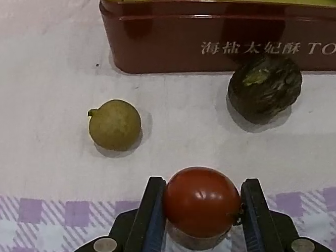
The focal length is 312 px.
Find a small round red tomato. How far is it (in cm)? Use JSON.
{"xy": [201, 201], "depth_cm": 10.3}
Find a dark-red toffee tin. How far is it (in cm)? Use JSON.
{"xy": [251, 47], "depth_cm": 16.8}
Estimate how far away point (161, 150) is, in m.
0.155
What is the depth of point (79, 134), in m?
0.158
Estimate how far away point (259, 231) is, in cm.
8.6
